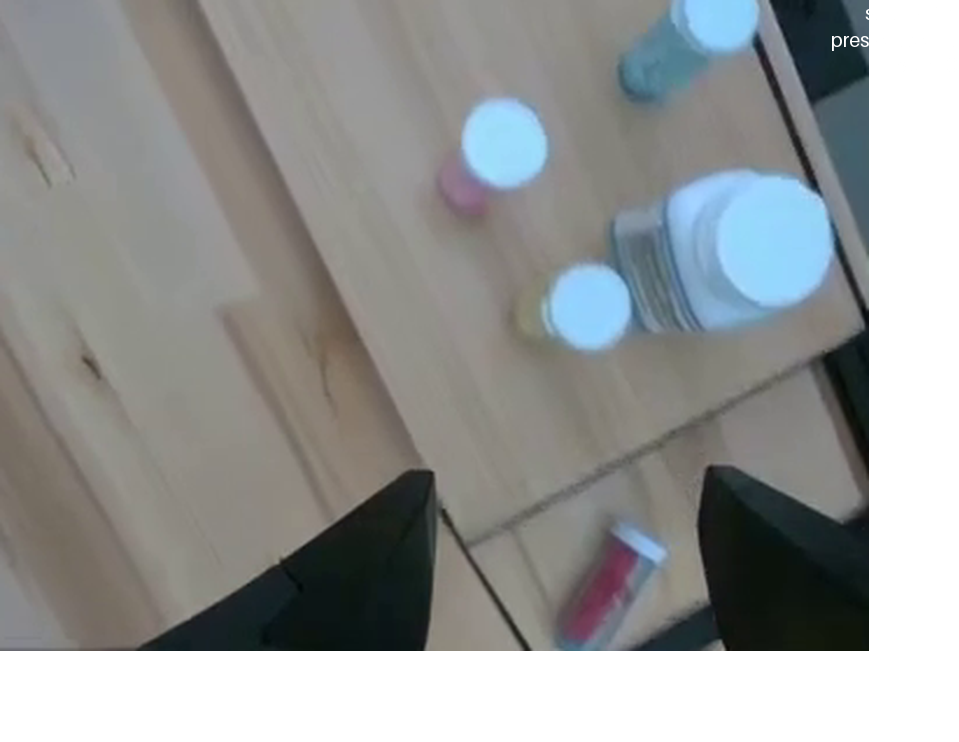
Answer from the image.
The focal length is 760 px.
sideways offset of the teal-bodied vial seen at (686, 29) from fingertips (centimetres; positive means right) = +5
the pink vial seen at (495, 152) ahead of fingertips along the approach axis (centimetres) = 14
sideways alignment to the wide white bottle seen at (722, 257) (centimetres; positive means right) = +6
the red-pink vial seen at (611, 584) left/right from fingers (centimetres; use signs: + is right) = +4
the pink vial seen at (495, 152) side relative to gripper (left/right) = left
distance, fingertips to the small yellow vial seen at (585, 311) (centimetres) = 13
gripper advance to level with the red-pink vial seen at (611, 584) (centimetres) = 19
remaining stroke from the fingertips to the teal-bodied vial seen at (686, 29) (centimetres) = 17
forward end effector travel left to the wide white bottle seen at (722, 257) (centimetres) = 12
